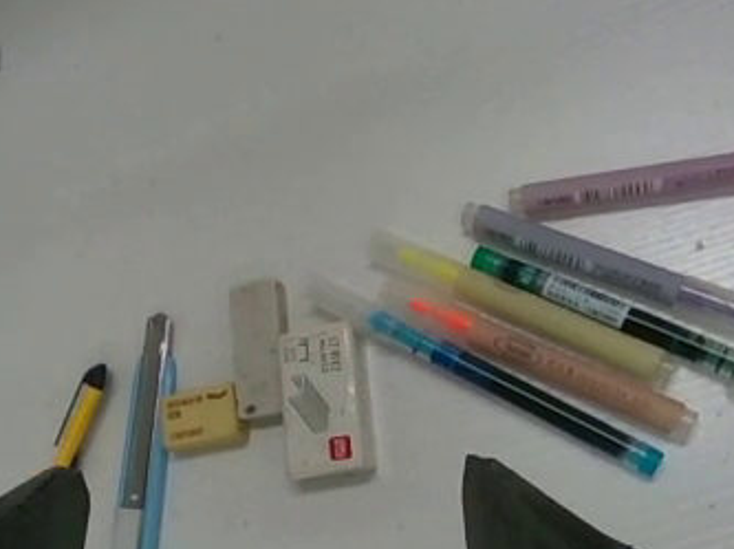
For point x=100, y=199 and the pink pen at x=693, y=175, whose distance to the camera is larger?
Point x=100, y=199

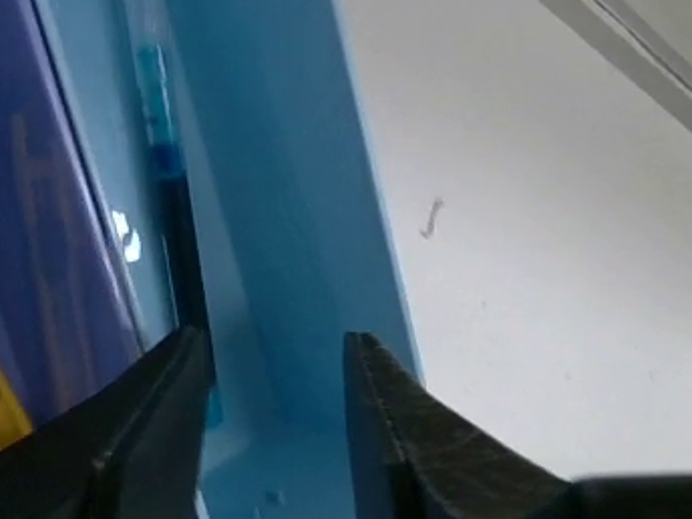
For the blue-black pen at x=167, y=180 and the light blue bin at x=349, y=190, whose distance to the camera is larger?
The blue-black pen

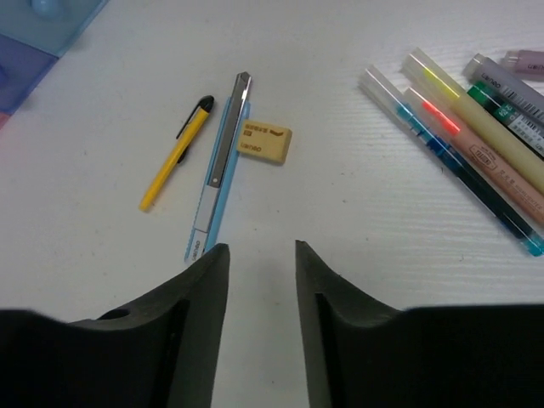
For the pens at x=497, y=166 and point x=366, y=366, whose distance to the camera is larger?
The pens at x=497, y=166

